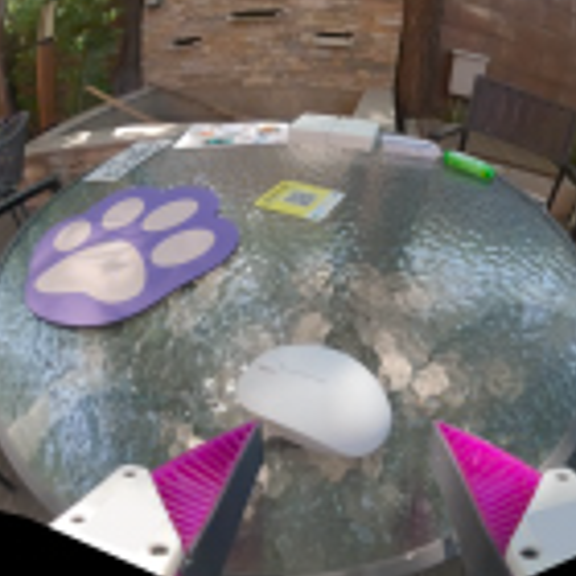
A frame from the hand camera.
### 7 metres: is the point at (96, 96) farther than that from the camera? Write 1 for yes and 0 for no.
0

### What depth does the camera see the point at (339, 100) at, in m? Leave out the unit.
2.943

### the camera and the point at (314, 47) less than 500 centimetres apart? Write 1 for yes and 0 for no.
1

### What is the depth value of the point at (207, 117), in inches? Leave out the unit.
130.7

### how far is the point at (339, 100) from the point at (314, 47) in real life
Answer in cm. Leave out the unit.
57.2

